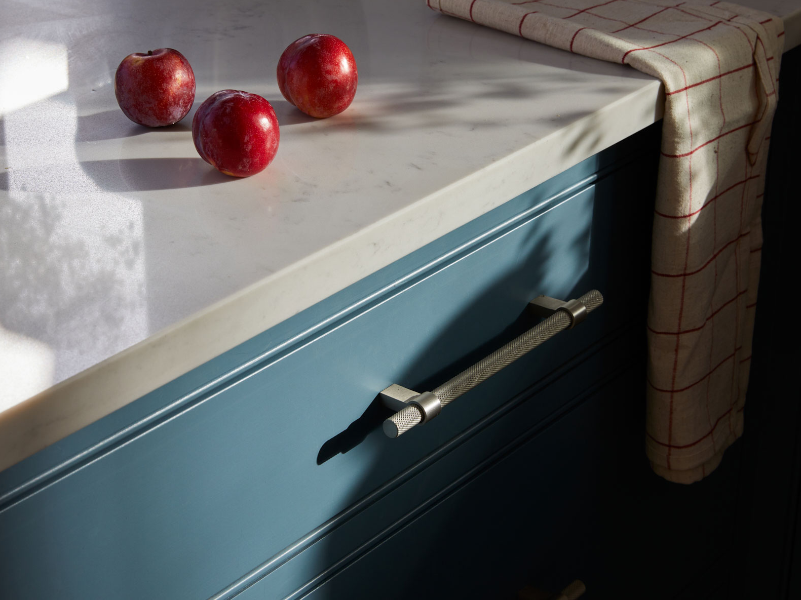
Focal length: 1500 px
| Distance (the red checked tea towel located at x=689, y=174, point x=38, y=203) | 421 mm |
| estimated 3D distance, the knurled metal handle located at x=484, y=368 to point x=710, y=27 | 294 mm |
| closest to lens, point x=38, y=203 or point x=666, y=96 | Point x=38, y=203 |
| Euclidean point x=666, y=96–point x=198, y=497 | 398 mm |
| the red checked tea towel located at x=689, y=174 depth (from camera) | 978 mm |
